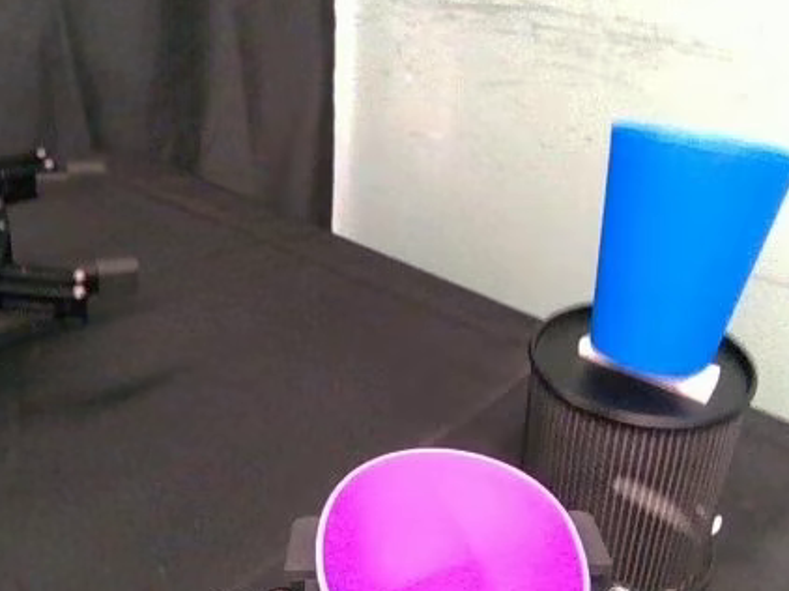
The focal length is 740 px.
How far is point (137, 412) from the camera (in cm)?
40.3
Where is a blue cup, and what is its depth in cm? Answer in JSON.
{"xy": [694, 201], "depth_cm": 23.3}
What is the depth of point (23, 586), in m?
0.296
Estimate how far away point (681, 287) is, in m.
0.245
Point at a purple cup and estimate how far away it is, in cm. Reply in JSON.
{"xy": [453, 565], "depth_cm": 17.2}
